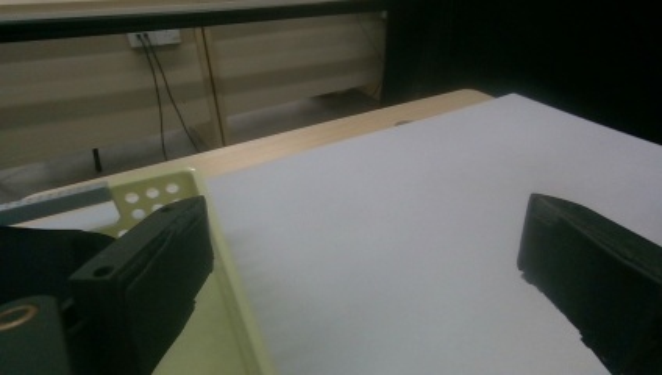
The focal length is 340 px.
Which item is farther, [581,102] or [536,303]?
[581,102]

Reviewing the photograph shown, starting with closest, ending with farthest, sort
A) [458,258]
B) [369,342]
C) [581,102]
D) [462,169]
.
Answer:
1. [369,342]
2. [458,258]
3. [462,169]
4. [581,102]

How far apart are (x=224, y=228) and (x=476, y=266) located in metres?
0.242

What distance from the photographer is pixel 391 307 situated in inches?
10.57

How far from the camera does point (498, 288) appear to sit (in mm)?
286

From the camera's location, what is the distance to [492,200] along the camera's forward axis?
384 mm

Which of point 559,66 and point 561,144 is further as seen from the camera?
point 559,66

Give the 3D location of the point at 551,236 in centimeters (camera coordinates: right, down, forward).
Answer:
(5.4, 1.2, 8.2)

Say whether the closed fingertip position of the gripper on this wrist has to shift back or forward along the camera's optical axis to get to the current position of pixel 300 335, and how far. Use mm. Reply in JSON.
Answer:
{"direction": "forward", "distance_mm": 134}

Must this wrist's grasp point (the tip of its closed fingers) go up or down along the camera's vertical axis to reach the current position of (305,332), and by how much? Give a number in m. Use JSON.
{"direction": "down", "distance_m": 0.099}

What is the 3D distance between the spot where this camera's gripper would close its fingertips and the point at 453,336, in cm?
18.8

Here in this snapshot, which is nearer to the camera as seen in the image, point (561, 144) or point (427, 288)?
point (427, 288)

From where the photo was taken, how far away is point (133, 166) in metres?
1.496

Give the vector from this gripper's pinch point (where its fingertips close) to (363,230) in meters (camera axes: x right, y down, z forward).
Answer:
(0.022, 0.035, 0.227)

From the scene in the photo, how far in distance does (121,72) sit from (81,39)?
0.140 metres

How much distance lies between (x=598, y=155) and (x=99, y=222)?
62.8 centimetres

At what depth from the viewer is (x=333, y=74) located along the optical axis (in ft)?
5.675

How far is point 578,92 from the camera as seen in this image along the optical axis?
2.746 ft

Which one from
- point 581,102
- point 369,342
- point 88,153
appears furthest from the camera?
point 88,153

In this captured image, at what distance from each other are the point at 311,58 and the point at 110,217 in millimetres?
1440

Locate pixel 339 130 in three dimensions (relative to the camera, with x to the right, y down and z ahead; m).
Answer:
(0.014, -0.094, 0.559)

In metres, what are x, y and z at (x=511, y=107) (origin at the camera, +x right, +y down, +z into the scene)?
(0.322, -0.145, 0.603)

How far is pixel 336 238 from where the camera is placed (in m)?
0.330

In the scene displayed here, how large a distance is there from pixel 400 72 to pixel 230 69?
77.3cm

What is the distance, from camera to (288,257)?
12.16 inches

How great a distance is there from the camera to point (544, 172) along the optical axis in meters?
0.433

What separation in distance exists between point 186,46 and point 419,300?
4.445ft
